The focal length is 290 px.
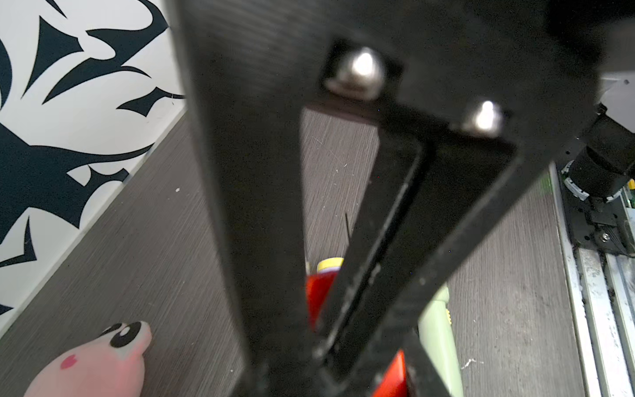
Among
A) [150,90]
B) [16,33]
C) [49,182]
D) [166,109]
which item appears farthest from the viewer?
[166,109]

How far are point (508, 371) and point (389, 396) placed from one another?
0.35 meters

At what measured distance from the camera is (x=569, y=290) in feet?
1.20

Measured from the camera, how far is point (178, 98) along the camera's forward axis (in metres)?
0.69

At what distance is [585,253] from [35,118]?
0.79 metres

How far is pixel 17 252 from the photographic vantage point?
0.47 meters

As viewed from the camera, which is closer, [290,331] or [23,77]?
[290,331]

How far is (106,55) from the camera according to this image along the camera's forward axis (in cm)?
52.6

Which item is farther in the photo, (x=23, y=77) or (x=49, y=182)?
(x=49, y=182)

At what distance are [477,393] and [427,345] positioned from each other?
0.07 m

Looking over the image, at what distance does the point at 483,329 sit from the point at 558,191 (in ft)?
0.79

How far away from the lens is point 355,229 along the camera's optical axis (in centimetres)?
6.7

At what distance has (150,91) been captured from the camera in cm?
62.2

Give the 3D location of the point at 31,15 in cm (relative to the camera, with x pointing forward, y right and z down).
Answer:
(41.9, -40.7, -24.5)

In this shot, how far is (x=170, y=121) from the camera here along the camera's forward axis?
0.68m

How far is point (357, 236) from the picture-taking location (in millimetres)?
66

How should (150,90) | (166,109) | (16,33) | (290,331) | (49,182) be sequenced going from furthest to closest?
(166,109) → (150,90) → (49,182) → (16,33) → (290,331)

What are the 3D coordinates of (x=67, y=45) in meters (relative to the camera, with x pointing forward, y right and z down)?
(0.468, -0.395, -0.229)

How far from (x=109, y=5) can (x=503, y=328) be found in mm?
766

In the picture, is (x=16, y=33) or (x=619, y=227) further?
(x=16, y=33)

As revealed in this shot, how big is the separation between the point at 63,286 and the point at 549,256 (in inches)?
27.43

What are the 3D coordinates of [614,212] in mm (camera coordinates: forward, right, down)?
(389, 412, 18)

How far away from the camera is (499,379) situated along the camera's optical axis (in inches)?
13.09
